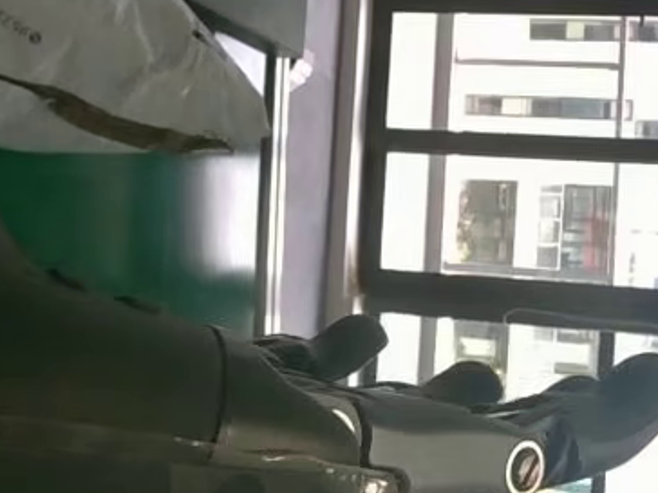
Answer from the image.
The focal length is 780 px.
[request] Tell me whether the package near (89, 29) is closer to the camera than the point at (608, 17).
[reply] yes
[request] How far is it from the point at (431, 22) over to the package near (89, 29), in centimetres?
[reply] Somewhere around 236.2 centimetres.
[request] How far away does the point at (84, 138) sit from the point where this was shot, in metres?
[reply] It's about 0.477 metres away.
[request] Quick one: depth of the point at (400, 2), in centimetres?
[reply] Looks like 269.5 centimetres.
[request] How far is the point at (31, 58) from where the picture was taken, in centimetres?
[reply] Maybe 42.7 centimetres.
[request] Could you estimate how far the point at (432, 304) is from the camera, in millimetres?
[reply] Its depth is about 2617 millimetres.
